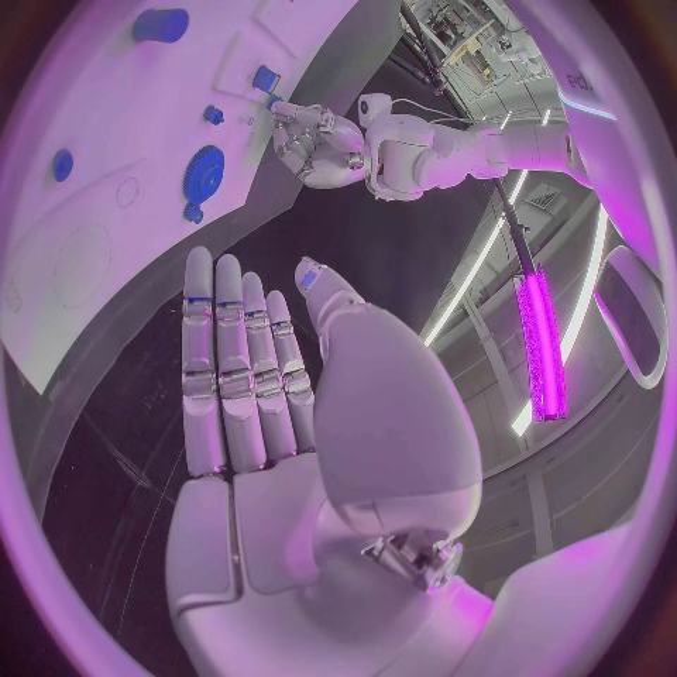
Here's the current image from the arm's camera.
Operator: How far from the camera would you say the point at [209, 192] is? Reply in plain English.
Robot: Roughly 178mm.
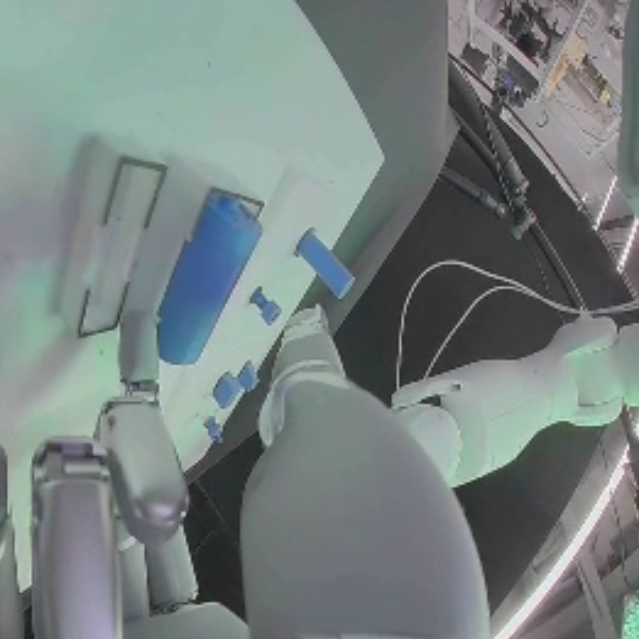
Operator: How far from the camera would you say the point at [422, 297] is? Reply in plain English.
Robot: Roughly 758mm.
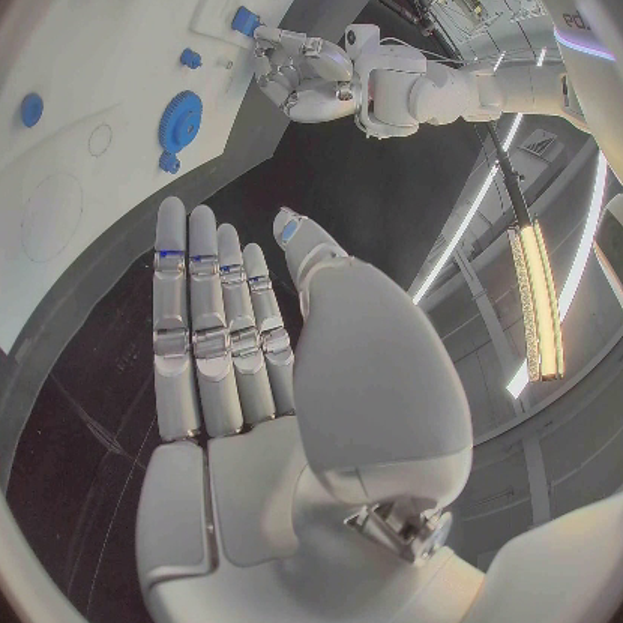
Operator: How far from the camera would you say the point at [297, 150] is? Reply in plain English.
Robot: Roughly 842mm.
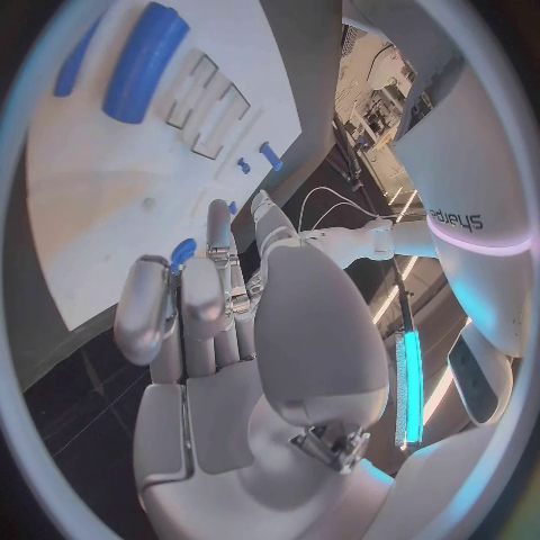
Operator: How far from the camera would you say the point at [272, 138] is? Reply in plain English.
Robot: Roughly 236mm.
